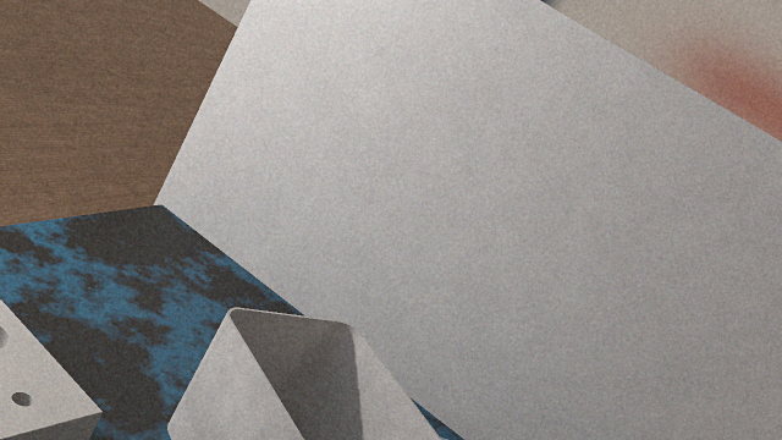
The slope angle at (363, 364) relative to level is 90 degrees.
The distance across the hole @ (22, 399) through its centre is 18mm.
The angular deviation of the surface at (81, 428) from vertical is 0 degrees.
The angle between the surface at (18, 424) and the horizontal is 0 degrees.
